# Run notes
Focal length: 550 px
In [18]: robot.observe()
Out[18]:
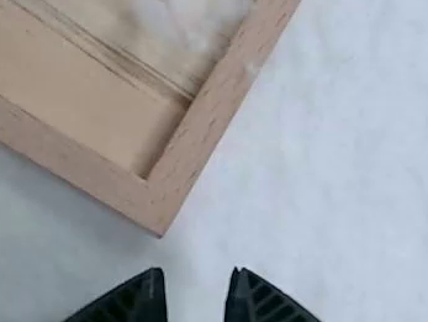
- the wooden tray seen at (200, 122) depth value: 0.13m
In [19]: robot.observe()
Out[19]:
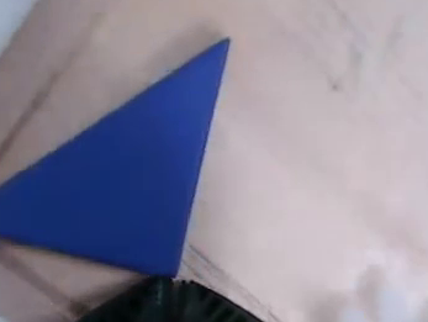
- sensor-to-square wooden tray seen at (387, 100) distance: 0.12m
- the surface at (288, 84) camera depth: 0.12m
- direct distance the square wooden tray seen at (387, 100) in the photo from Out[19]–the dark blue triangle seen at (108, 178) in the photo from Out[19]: 0.06m
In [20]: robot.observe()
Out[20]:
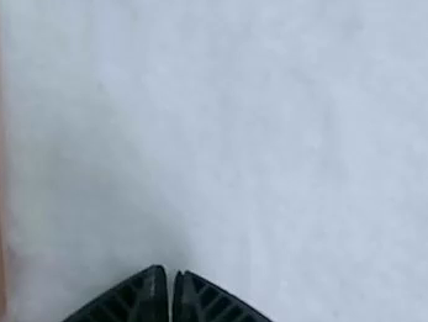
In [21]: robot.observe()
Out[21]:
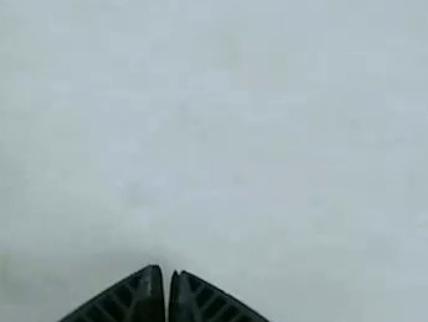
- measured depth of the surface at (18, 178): 0.13m
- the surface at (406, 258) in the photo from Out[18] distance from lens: 0.15m
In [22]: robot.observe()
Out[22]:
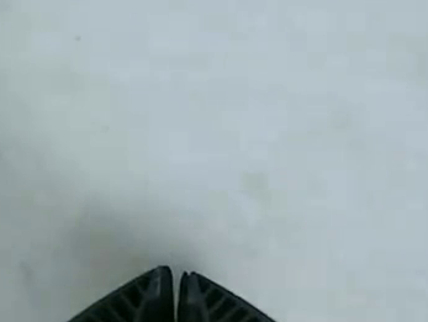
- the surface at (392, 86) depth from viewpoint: 0.11m
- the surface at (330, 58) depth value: 0.11m
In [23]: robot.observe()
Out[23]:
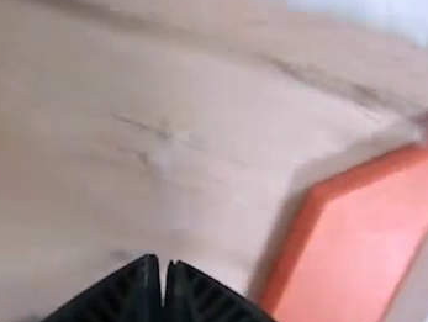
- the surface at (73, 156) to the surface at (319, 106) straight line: 0.05m
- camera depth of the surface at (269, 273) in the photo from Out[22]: 0.13m
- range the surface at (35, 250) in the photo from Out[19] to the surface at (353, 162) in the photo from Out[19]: 0.07m
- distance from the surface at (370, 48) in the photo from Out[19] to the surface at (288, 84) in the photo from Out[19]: 0.02m
